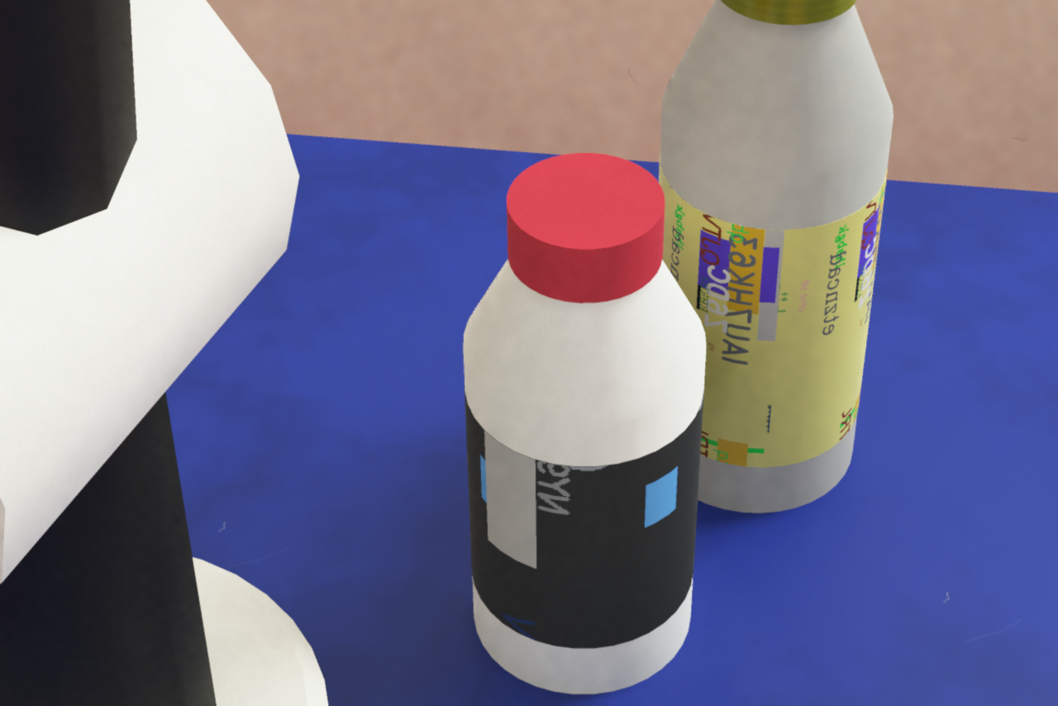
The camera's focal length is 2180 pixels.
[request] What is the depth value of point (x=473, y=293)?
(a) 81.8 cm
(b) 166.3 cm
(c) 116.6 cm
(d) 57.3 cm
[reply] d
[request] depth from camera for the bottle near (x=583, y=433)
(a) 22.4 cm
(b) 42.0 cm
[reply] b
[request] I want to know how far point (x=781, y=511) is from the camera.
(a) 93.9 cm
(b) 172.2 cm
(c) 51.2 cm
(d) 28.0 cm
[reply] c
[request] If I'm looking through this camera, how far away is point (x=716, y=663)?
(a) 47.8 cm
(b) 205.8 cm
(c) 427.3 cm
(d) 99.2 cm
[reply] a
[request] I'd like the distance from the camera to point (x=612, y=490).
(a) 43.1 cm
(b) 9.0 cm
(c) 25.6 cm
(d) 15.2 cm
[reply] a
[request] camera to point (x=730, y=252) distance pls
(a) 84.0 cm
(b) 25.6 cm
(c) 46.3 cm
(d) 14.1 cm
[reply] c
[request] Depth of point (x=790, y=385) from the viewer?
(a) 15.6 cm
(b) 48.6 cm
(c) 33.3 cm
(d) 22.8 cm
[reply] b
[request] Are the camera and point (x=257, y=611) separated by more than 30 cm?
(a) No
(b) Yes
[reply] b
